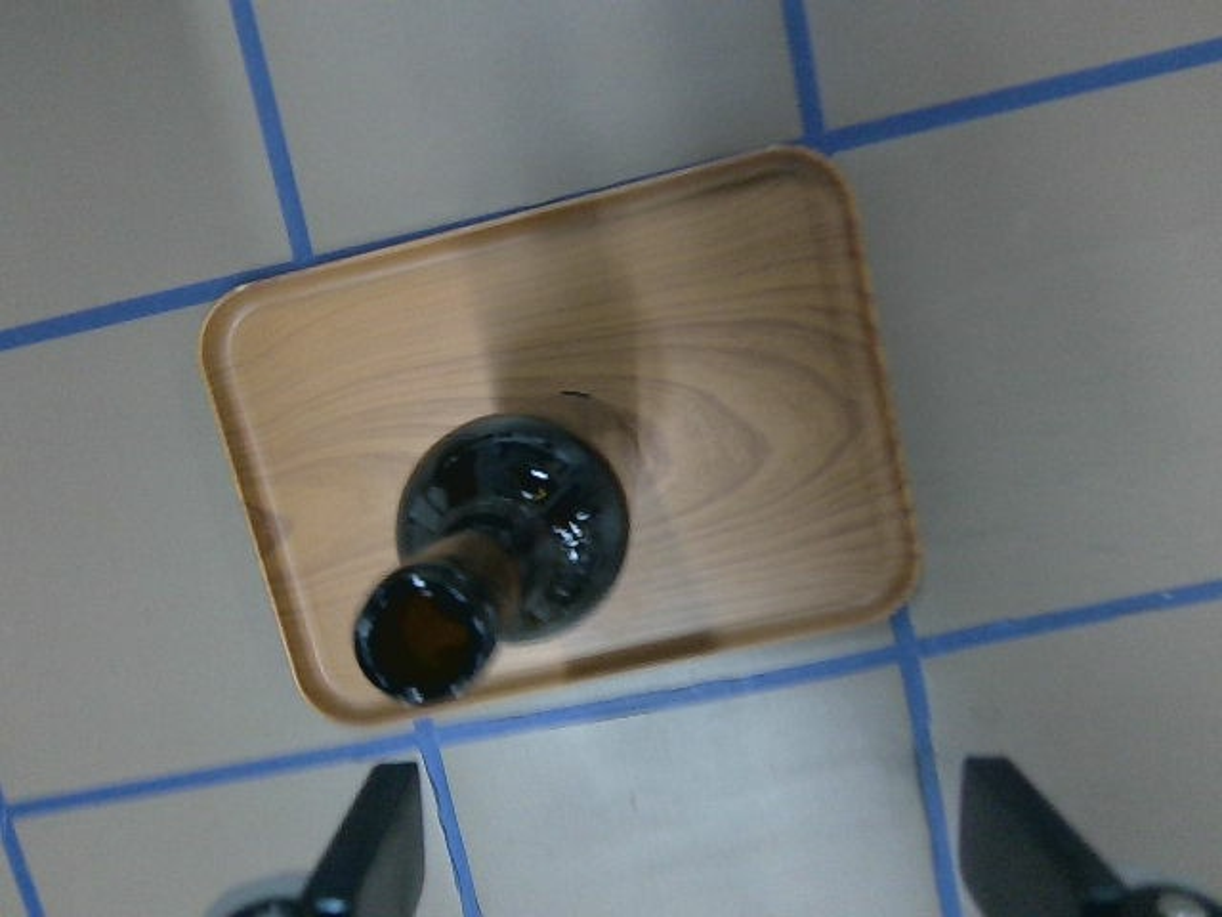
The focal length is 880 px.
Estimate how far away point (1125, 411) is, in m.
0.407
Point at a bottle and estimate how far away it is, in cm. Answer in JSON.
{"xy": [510, 533], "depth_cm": 22.7}
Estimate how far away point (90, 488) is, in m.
0.438
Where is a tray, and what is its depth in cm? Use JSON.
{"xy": [697, 297], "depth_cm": 40.5}
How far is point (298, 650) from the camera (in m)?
0.440
